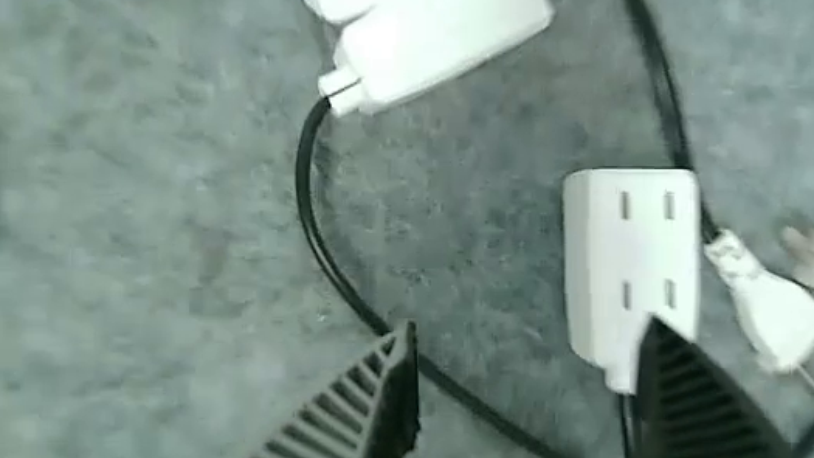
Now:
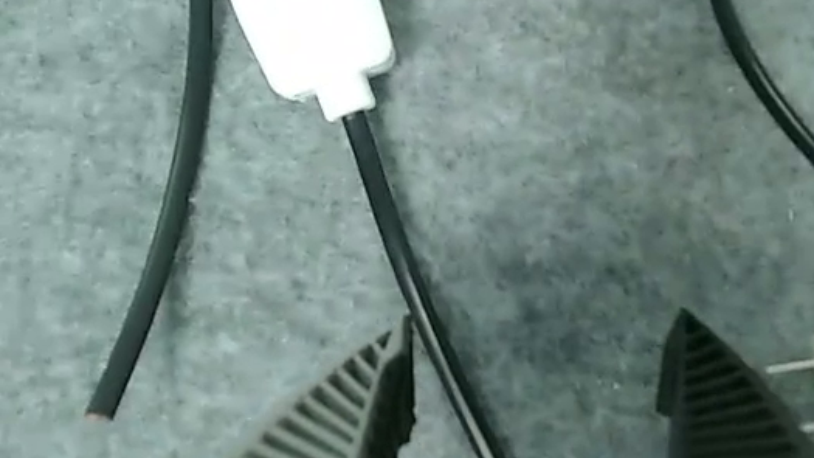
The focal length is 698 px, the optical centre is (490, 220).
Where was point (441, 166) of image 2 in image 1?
[4, 388]
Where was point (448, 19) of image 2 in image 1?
[31, 227]
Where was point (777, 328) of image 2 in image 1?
out of view
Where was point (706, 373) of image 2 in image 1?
on the gripper
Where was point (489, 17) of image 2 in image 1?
[78, 229]
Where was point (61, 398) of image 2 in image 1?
out of view
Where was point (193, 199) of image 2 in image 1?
out of view
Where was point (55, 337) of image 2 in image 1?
out of view
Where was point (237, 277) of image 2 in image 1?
out of view
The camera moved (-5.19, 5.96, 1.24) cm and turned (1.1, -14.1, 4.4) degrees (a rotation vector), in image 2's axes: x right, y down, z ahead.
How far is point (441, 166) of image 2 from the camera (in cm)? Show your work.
Same point in image 1: (4, 388)
Lens distortion: small
Without the rotation = (4, 388) rotated by (-1.1, 14.1, -4.4) degrees = (236, 408)
Disparity in y = 408 - 166 = 242 px
Pixels from centre = 408 - 220 = 188 px
Depth = (focal length × move down - pixels from centre × move ahead) / disparity = (698 × 5.96 - 188 × 1.24) / 242 = (4160.08 - 233.12) / 242 = 3926.96 / 242 = 16.2 cm
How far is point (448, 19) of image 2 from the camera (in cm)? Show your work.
Same point in image 1: (31, 227)
Lens distortion: small
Without the rotation = (31, 227) rotated by (-1.1, 14.1, -4.4) degrees = (248, 264)
Disparity in y = 264 - 19 = 245 px
Pixels from centre = 264 - 220 = 44 px
Depth = (focal length × move down - pixels from centre × move ahead) / disparity = (698 × 5.96 - 44 × 1.24) / 245 = (4160.08 - 54.56) / 245 = 4105.52 / 245 = 16.8 cm
